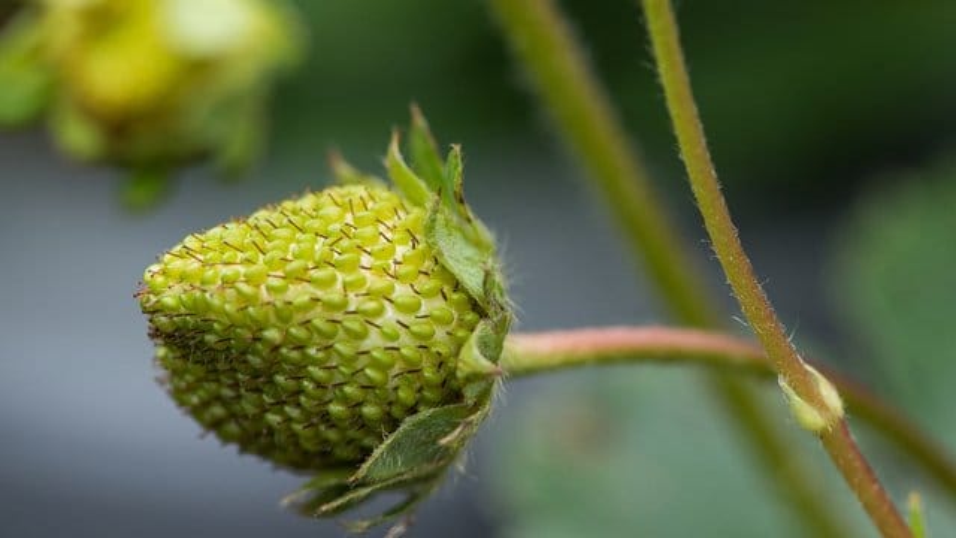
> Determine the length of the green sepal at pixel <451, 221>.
1.5 centimeters
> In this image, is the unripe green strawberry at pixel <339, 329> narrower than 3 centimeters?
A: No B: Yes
B: Yes
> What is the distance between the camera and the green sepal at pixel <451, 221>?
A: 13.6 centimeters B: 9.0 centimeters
A: 13.6 centimeters
